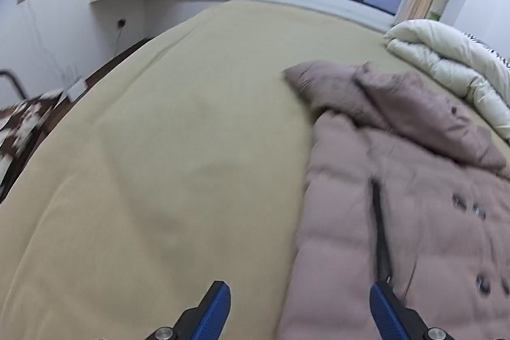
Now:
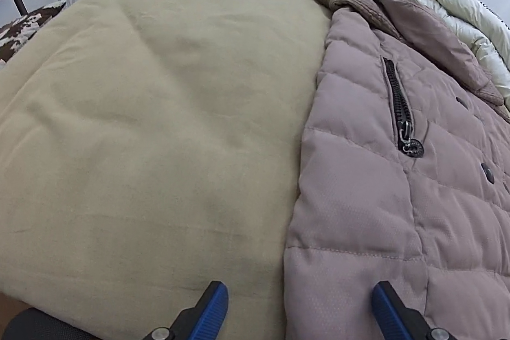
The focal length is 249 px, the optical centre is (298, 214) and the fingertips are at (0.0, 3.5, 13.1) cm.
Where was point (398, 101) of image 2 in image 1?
[382, 248]
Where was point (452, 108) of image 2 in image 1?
[445, 223]
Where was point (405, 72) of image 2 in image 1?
[393, 194]
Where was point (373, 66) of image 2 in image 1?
[355, 205]
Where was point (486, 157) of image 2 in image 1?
[483, 262]
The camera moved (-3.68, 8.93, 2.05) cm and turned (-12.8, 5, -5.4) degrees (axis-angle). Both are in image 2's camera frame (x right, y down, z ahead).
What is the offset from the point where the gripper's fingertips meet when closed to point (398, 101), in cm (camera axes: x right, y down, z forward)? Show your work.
Same point in image 1: (382, 248)
Lens distortion: too large to triangulate
Depth ≈ 19.2 cm
Right of the camera ≈ 8.9 cm
Down from the camera ≈ -10.0 cm
Offset = (right, down, depth) − fingertips = (8.9, -10.0, 19.2) − (0.0, 3.5, 13.1) = (8.9, -13.5, 6.1) cm
If I closed now, would that point be between the fingertips? no
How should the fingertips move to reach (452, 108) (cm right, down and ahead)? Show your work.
Same point in image 1: (445, 223)
Lens distortion: too large to triangulate
Depth ≈ 22.6 cm
Right of the camera ≈ 17.6 cm
Down from the camera ≈ -12.0 cm
Offset = (right, down, depth) − fingertips = (17.6, -12.0, 22.6) − (0.0, 3.5, 13.1) = (17.6, -15.5, 9.5) cm
If I closed now, would that point be between the fingertips? no
